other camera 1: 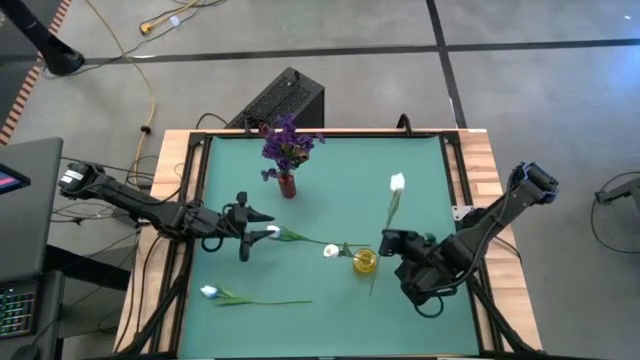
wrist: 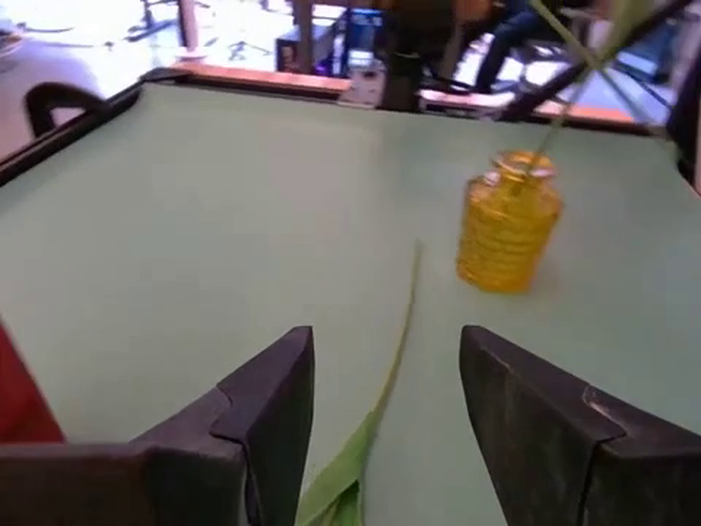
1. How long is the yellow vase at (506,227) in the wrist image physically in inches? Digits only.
4.1
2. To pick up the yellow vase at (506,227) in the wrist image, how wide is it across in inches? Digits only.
2.5
